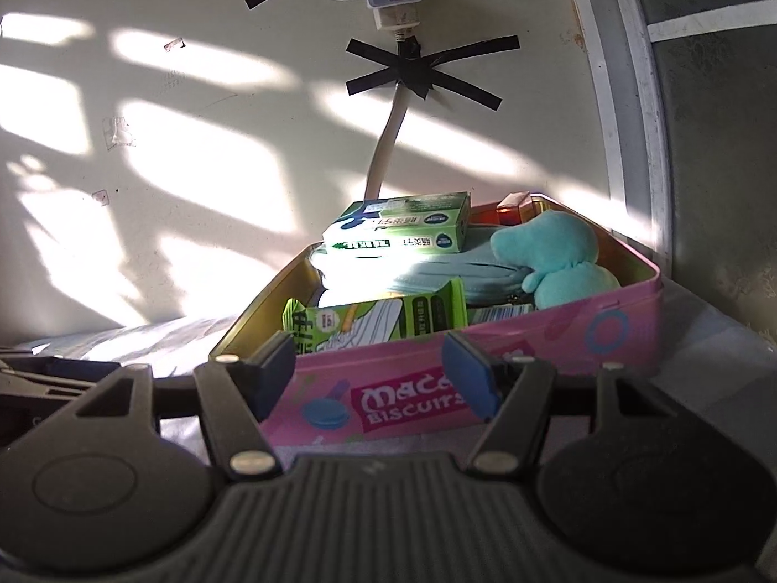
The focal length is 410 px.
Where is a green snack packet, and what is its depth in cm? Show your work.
Pixel: (386, 319)
Endpoints: (284, 328), (465, 305)
Size in the image = sqrt((465 - 284)^2 + (328 - 305)^2) = 182 px
Real size ≈ 13.0 cm
Depth = focal length * real size / size in the image = 410 * 13.0 / 182 = 29.3 cm
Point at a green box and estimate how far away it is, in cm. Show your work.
Pixel: (423, 224)
Endpoints: (327, 228), (467, 221)
Size in the image = sqrt((467 - 327)^2 + (228 - 221)^2) = 140 px
Real size ≈ 13.0 cm
Depth = focal length * real size / size in the image = 410 * 13.0 / 140 = 38.1 cm
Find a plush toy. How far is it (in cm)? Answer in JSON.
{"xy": [556, 244], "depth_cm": 27.1}
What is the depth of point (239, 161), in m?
0.528
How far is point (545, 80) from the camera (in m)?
0.492
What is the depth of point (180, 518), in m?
0.041
